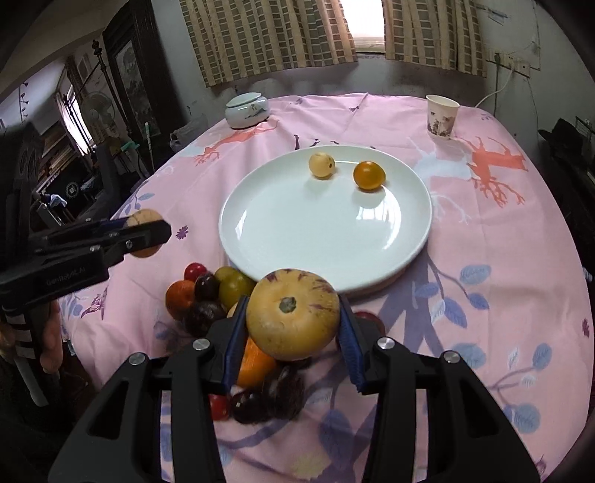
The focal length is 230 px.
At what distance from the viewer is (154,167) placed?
156.1 cm

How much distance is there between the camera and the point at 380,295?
20.3 cm

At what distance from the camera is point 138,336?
0.217 m

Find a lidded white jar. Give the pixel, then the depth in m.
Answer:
[245,110], 0.551 m

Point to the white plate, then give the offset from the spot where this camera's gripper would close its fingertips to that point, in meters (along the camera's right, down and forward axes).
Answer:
(297, 230), offset (0.002, -0.051, 0.143)

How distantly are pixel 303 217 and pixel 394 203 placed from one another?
11.7 cm

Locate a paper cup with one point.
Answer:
(441, 116)

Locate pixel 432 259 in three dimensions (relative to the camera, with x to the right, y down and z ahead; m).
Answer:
(0.146, 0.017, 0.212)

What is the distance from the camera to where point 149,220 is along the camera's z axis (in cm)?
14.8

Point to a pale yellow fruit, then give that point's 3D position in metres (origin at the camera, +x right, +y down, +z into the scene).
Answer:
[322, 165], at (0.039, -0.110, 0.310)

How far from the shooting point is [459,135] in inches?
13.85

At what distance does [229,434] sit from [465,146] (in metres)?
0.550

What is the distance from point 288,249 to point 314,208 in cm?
7.1

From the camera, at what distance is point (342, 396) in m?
0.151

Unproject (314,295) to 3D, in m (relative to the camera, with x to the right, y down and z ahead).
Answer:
(0.009, 0.023, 0.100)

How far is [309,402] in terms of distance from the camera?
6.01 inches

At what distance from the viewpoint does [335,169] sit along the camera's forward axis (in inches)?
12.98

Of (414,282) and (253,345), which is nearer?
(253,345)

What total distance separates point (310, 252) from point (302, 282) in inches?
5.64

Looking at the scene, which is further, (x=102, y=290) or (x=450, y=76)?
(x=450, y=76)

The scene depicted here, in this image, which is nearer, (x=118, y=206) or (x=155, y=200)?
(x=155, y=200)
